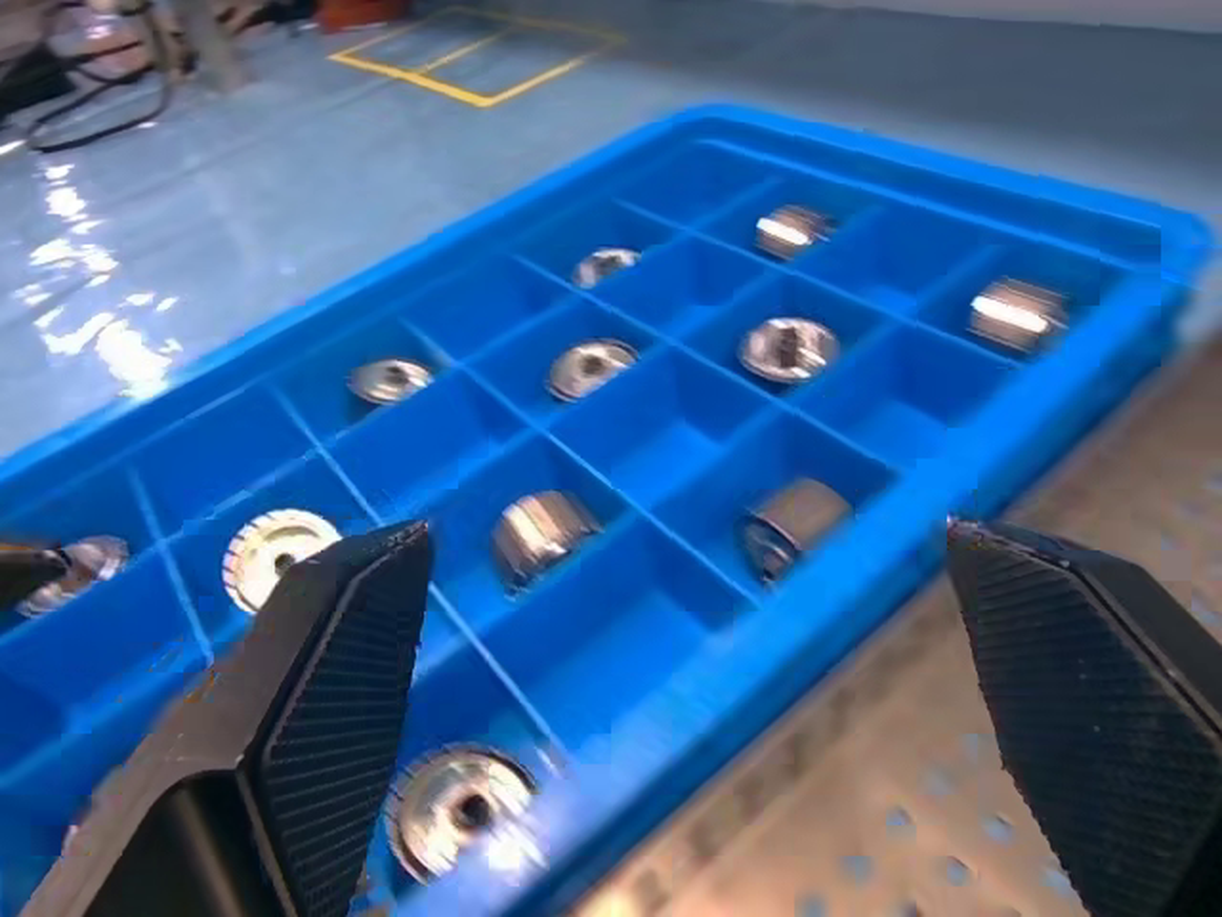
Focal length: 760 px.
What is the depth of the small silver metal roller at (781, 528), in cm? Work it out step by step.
Physical size ~ 3.4 cm
Edges: (749, 559), (827, 486)
Size in pixels = sqrt((827 - 749)**2 + (559 - 486)**2) = 107 px
Depth = focal length * physical size / size in pixels = 760 * 3.4 / 107 = 24.1 cm
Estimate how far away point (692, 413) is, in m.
0.29
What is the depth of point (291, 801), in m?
0.06
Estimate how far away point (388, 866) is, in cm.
19.1
